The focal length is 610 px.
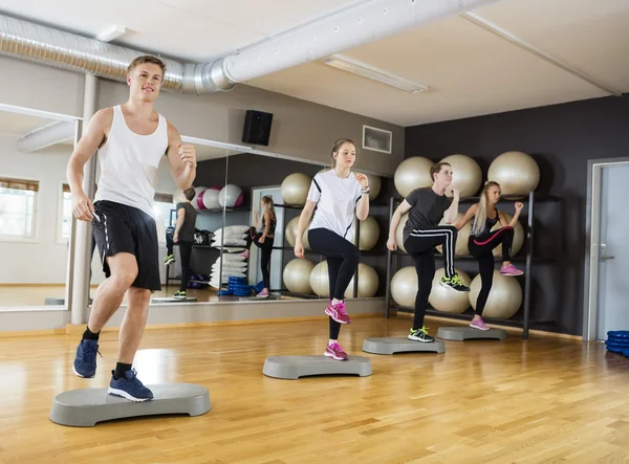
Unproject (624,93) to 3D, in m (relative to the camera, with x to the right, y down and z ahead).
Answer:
(3.17, -1.42, 6.20)

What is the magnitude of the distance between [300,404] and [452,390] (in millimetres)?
998

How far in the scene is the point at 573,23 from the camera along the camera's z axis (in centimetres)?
455

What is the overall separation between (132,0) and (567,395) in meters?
3.90

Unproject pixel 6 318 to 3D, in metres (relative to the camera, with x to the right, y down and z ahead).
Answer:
(-2.48, 0.70, 4.89)

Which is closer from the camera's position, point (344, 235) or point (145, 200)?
point (145, 200)

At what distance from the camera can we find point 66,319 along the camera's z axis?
17.1ft

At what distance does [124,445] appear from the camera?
7.29 feet

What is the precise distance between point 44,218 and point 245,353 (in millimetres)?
2234

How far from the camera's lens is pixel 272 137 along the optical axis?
670cm

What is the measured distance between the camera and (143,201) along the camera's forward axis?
2.55m

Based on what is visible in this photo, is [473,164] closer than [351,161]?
No

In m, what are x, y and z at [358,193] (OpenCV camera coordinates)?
(0.28, -0.25, 3.91)

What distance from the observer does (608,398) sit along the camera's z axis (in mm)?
3426

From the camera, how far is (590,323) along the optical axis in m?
6.27

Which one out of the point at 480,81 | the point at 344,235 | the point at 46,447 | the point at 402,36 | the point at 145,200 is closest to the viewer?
the point at 46,447

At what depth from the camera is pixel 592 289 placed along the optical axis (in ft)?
20.7

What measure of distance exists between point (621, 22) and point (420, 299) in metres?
2.55

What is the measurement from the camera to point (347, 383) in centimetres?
353

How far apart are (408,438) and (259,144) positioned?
447 cm

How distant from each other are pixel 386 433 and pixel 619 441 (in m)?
0.98

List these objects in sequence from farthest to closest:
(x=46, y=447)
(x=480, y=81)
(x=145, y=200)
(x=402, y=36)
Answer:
(x=480, y=81) → (x=402, y=36) → (x=145, y=200) → (x=46, y=447)

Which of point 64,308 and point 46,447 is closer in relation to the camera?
point 46,447
